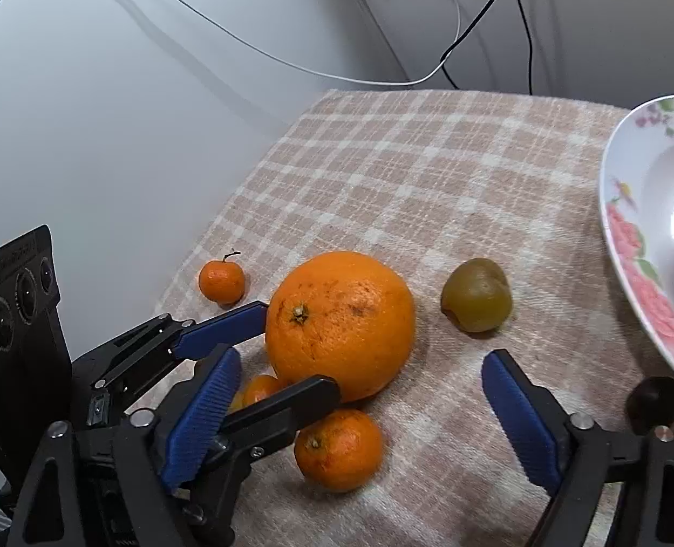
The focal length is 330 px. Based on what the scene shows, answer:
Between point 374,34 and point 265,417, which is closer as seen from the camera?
point 265,417

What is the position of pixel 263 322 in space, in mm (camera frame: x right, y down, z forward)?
(-40, 27, 179)

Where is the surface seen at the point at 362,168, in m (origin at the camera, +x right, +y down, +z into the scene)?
(0.019, -0.082, 0.251)

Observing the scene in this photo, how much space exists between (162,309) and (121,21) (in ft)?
1.008

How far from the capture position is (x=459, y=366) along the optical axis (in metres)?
0.141

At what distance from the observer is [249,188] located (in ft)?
1.107

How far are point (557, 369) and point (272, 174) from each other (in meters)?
0.302

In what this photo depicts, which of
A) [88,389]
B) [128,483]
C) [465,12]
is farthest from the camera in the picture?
[465,12]

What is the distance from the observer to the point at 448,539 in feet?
0.325

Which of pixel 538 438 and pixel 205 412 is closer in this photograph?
pixel 538 438

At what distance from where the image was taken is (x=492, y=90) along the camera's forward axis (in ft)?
1.226

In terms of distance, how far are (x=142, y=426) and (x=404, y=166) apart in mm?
220

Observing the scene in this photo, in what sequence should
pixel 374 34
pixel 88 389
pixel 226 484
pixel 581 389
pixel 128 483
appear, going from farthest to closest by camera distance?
1. pixel 374 34
2. pixel 88 389
3. pixel 581 389
4. pixel 226 484
5. pixel 128 483

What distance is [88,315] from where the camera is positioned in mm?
289

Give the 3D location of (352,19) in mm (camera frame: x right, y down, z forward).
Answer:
(15, -354, 366)

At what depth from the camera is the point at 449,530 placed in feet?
0.333

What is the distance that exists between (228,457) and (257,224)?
0.229 metres

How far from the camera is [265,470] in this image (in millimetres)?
162

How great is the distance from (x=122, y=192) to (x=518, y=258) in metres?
0.345

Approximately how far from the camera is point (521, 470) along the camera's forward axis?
4.01 inches

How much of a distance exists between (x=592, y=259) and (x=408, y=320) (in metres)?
0.096

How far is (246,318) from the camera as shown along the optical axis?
174 millimetres
